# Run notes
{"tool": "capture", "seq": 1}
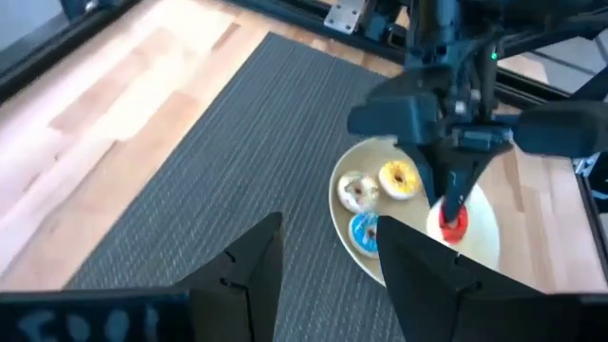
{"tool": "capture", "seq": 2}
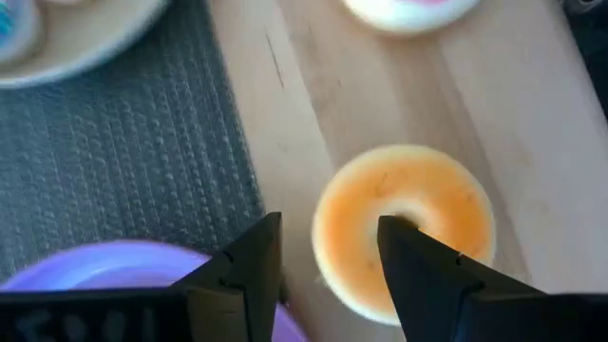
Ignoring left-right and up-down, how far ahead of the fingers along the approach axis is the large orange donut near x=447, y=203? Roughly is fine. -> 0.03 m
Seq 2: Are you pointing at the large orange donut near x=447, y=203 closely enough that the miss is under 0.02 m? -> no
